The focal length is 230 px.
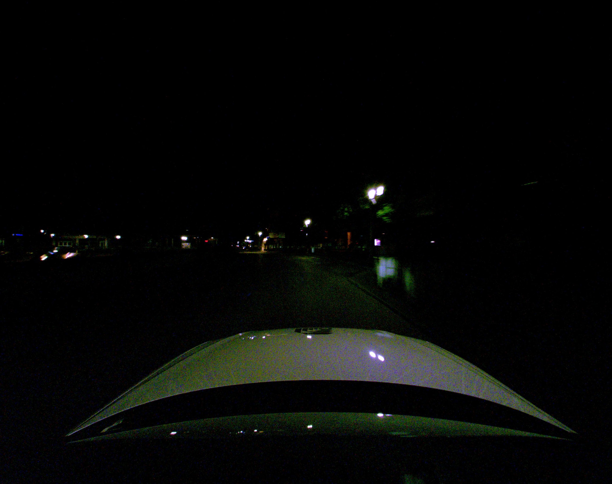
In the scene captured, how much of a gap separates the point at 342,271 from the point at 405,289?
5378 millimetres

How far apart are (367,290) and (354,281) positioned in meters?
1.54

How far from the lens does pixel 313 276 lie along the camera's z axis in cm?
1047

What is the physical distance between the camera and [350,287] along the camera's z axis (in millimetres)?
7730

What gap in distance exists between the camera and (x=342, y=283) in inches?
344

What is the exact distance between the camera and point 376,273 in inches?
360

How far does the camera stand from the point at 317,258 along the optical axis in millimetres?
22637

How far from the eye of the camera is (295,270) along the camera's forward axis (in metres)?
13.1

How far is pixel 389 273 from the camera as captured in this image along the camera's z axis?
925 centimetres

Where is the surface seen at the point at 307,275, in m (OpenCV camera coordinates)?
(-0.16, 1.64, 10.97)

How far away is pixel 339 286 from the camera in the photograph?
26.3ft

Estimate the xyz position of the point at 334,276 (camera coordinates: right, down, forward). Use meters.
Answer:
(1.09, 1.60, 10.37)

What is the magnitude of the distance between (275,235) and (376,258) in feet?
147

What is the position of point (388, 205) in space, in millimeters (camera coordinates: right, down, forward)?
(6266, -2828, 18464)

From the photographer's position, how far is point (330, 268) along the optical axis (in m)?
13.5
